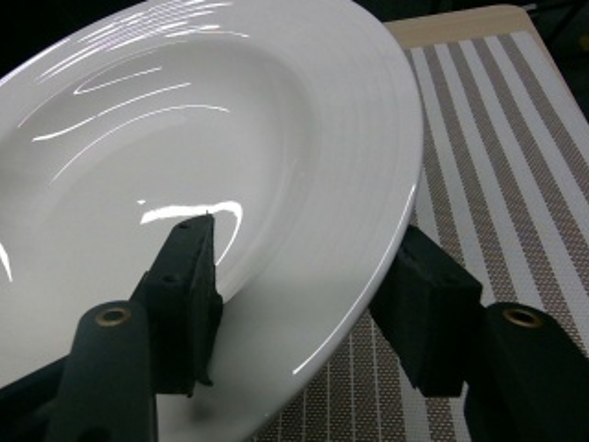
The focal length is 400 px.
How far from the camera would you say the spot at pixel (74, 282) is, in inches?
6
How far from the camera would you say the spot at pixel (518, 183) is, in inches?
12
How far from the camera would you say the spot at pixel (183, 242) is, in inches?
3
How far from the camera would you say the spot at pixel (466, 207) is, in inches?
12
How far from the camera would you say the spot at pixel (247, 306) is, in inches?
3
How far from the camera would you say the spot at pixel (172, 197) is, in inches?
6
